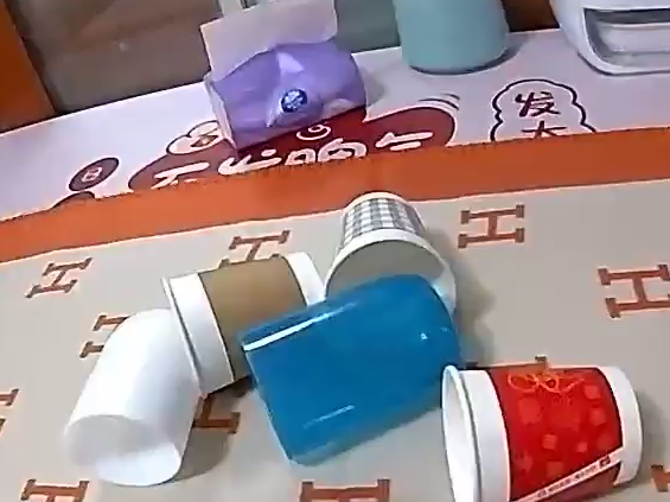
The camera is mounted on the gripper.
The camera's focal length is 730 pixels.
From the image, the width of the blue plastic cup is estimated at 10 cm.
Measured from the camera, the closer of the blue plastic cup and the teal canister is the blue plastic cup.
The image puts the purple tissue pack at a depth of 63 cm.
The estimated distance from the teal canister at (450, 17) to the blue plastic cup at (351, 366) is 45 cm.
